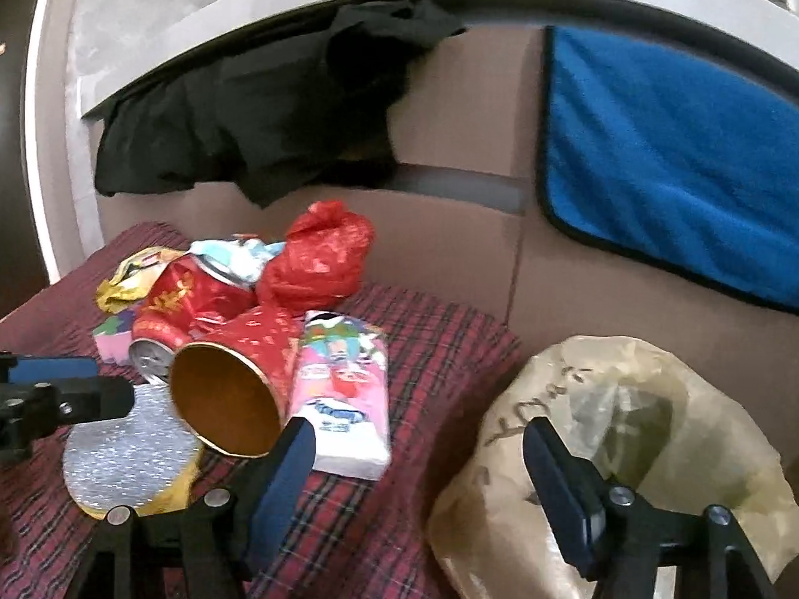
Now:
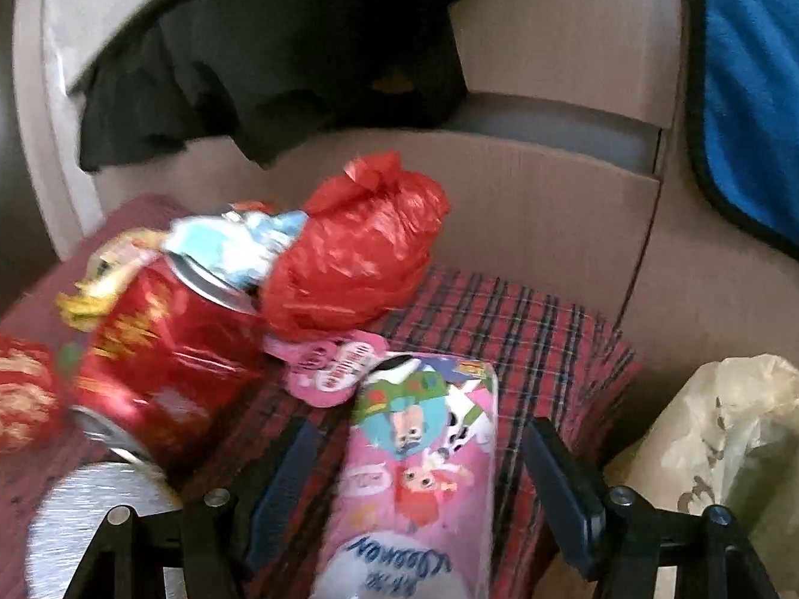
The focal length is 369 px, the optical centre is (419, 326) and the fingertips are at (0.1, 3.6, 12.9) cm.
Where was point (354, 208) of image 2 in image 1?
[315, 233]
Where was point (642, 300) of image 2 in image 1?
[520, 304]
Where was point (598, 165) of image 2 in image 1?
[483, 209]
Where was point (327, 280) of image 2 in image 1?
[297, 274]
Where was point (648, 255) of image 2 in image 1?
[521, 270]
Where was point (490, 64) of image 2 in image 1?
[412, 145]
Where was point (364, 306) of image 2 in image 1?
[320, 291]
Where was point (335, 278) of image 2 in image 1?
[302, 273]
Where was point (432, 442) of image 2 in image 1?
[352, 358]
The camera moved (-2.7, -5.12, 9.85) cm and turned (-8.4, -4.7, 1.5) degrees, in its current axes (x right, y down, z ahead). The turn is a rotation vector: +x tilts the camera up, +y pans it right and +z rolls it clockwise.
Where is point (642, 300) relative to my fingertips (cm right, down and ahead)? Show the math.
Same point in image 1: (520, 304)
Lens distortion: too large to triangulate
Depth by eye ≈ 20.1 cm
Right of the camera ≈ 14.0 cm
Down from the camera ≈ -1.6 cm
Offset = (right, down, depth) - fingertips = (14.0, -1.6, 20.1) - (0.1, 3.6, 12.9) = (13.9, -5.2, 7.2) cm
Between the fingers? no
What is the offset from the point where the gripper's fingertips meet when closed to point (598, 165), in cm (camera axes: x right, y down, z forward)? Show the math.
Same point in image 1: (483, 209)
Lens distortion: too large to triangulate
Depth by eye ≈ 17.1 cm
Right of the camera ≈ 9.8 cm
Down from the camera ≈ -8.8 cm
Offset = (right, down, depth) - fingertips = (9.8, -8.8, 17.1) - (0.1, 3.6, 12.9) = (9.7, -12.4, 4.2) cm
Between the fingers? no
